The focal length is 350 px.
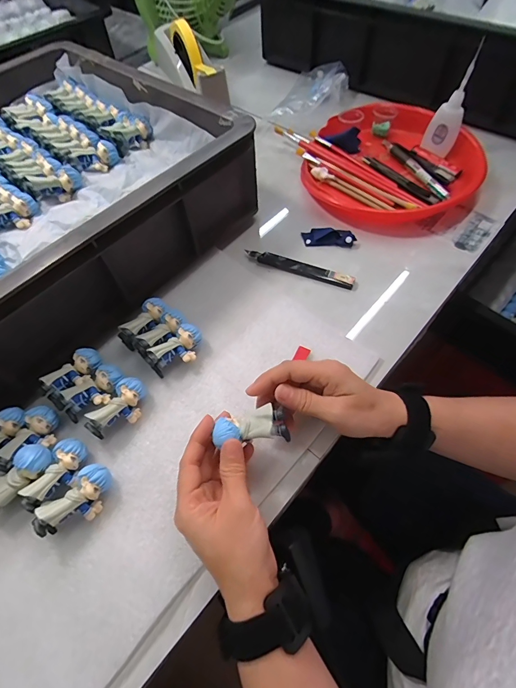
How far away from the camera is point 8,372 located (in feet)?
1.03

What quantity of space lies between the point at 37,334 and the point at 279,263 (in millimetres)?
271

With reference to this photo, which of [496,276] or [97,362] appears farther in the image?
[496,276]

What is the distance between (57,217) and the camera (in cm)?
39.8

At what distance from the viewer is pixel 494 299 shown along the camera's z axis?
25.23 inches

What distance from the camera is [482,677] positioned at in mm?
191

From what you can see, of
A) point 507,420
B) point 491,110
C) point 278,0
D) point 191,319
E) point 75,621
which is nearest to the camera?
point 75,621

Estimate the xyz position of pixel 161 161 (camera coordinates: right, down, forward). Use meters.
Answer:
(-0.128, -0.244, 0.461)

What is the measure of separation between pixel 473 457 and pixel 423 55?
23.45 inches

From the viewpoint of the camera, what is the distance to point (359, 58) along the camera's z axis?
2.032 feet

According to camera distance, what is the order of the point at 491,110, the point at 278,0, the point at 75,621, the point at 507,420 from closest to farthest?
the point at 75,621, the point at 507,420, the point at 491,110, the point at 278,0

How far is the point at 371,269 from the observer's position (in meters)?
0.42

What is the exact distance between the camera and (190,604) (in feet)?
0.87

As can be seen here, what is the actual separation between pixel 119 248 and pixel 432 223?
392 millimetres

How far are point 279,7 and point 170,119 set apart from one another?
1.220 feet

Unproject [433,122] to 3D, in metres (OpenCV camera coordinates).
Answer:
(0.255, -0.322, 0.502)

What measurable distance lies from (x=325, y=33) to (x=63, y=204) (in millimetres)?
563

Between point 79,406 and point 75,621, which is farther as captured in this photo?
point 79,406

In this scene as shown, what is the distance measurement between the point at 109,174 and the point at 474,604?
56.7 centimetres

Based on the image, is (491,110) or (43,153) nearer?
(43,153)

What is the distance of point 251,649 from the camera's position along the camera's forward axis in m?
0.23

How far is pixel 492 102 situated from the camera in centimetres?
50.4

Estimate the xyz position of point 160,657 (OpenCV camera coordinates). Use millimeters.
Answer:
(-72, 231, 254)
